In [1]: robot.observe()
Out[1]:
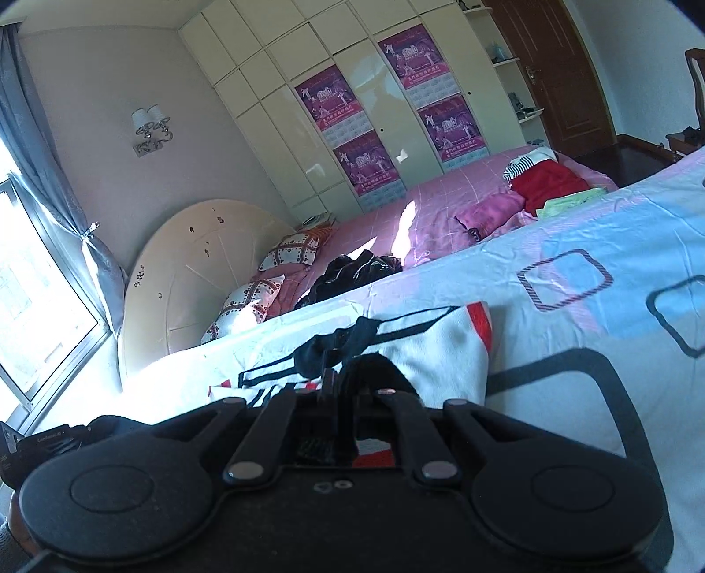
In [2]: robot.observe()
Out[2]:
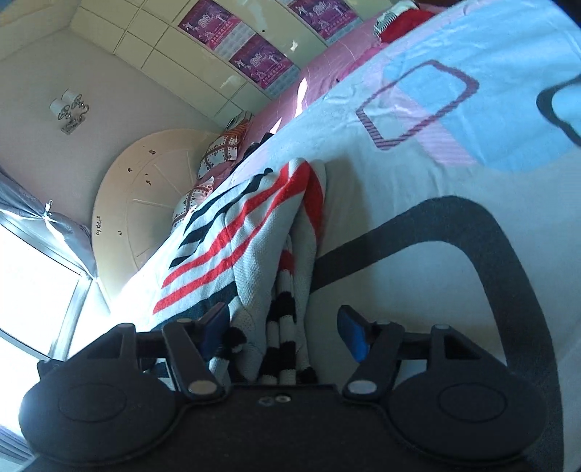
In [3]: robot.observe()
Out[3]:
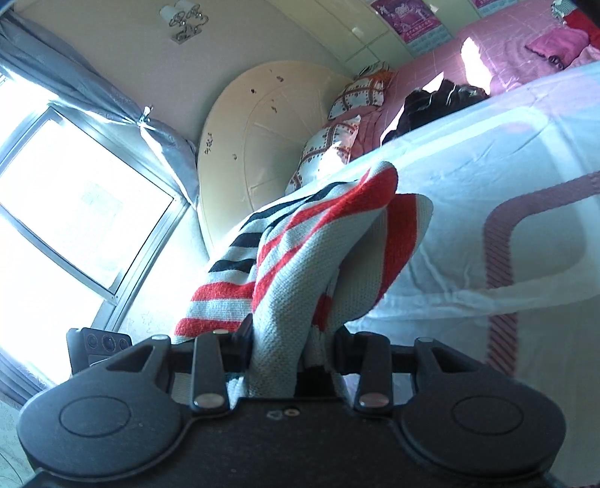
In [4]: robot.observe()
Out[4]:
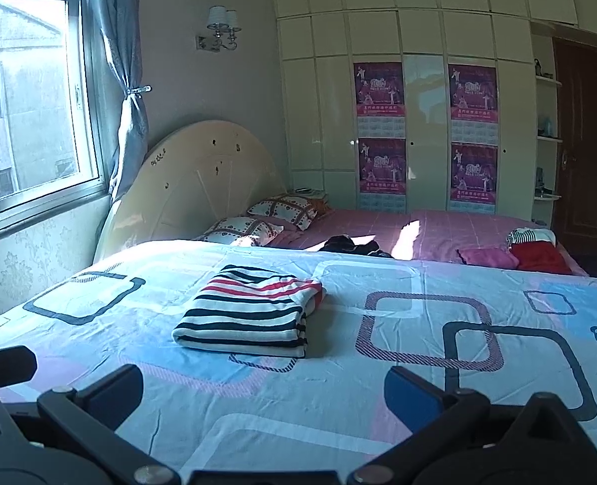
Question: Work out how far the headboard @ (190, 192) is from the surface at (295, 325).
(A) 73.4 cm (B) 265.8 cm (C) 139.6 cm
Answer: (C) 139.6 cm

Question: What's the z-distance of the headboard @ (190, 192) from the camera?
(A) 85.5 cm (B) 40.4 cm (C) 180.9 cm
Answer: (C) 180.9 cm

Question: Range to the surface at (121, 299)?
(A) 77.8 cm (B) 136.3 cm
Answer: (A) 77.8 cm

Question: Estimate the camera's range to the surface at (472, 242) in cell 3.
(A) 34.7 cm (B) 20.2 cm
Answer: (B) 20.2 cm

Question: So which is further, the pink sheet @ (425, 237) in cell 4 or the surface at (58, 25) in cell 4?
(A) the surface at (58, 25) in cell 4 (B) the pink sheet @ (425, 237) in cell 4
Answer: (B) the pink sheet @ (425, 237) in cell 4

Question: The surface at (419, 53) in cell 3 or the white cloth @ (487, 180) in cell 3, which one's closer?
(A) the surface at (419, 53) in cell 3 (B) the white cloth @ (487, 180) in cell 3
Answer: (B) the white cloth @ (487, 180) in cell 3

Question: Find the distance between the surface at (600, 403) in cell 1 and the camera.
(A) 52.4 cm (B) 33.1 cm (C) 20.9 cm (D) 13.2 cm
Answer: (C) 20.9 cm

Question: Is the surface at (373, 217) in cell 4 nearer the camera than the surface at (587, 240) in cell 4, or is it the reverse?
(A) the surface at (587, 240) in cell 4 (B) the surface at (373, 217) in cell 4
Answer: (B) the surface at (373, 217) in cell 4

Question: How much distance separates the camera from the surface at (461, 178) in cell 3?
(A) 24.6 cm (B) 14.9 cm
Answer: (A) 24.6 cm

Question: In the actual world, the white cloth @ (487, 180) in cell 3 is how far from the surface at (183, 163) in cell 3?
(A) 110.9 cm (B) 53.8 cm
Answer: (A) 110.9 cm

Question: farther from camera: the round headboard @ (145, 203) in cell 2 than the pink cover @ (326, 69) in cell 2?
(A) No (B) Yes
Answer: (B) Yes

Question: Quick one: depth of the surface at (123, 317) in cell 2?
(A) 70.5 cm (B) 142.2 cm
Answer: (A) 70.5 cm

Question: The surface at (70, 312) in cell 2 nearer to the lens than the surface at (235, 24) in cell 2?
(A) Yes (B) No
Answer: (A) Yes

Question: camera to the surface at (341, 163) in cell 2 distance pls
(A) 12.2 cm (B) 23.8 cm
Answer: (B) 23.8 cm

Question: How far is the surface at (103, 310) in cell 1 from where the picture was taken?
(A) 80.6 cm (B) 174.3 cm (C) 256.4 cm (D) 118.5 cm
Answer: (D) 118.5 cm

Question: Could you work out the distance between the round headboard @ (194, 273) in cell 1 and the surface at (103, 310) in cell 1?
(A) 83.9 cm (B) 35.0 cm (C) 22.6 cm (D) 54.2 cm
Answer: (D) 54.2 cm

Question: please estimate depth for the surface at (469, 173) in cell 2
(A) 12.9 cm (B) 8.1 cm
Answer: (A) 12.9 cm

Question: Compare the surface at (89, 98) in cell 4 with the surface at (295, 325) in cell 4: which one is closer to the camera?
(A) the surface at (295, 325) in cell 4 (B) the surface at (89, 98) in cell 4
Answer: (A) the surface at (295, 325) in cell 4

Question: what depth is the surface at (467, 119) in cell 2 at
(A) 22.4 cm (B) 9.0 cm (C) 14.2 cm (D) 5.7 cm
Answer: (C) 14.2 cm

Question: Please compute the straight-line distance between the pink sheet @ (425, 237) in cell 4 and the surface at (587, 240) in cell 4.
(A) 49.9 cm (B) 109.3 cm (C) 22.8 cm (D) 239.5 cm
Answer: (D) 239.5 cm

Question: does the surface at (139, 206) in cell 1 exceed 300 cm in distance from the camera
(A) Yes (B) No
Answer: (B) No

